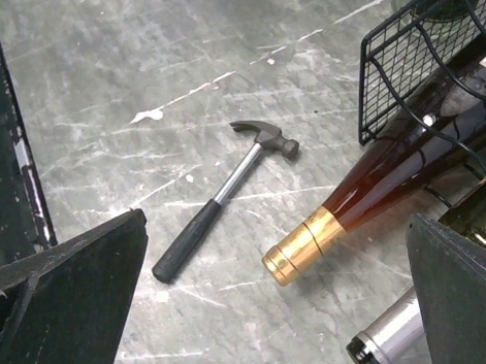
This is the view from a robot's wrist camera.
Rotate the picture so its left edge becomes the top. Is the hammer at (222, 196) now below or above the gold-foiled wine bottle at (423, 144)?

Above

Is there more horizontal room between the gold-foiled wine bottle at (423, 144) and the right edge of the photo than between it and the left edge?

No

